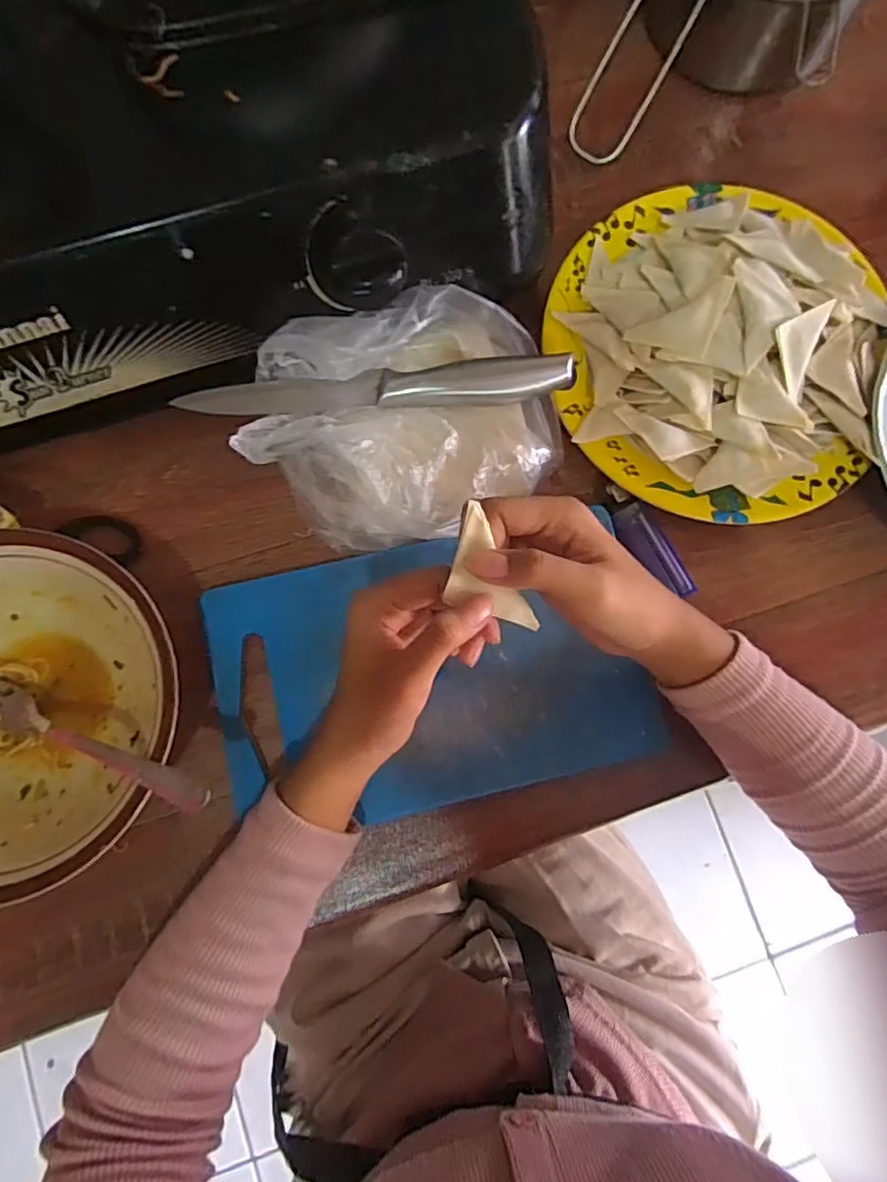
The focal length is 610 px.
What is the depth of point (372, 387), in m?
0.336
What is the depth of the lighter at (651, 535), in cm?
36.3
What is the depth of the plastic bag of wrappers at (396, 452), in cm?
33.5
